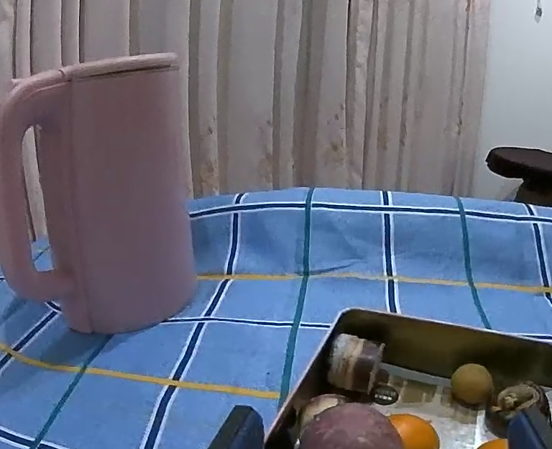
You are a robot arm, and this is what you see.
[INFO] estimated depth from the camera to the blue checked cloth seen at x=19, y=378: 11 inches.
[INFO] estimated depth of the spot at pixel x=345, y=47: 54 inches.
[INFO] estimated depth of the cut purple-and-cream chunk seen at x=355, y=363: 10 inches.
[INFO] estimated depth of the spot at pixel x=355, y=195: 18 inches.
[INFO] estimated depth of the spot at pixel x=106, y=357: 12 inches.
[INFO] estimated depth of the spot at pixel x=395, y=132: 71 inches.
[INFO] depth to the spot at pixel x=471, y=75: 87 inches.
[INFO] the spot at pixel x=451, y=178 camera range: 91 inches.
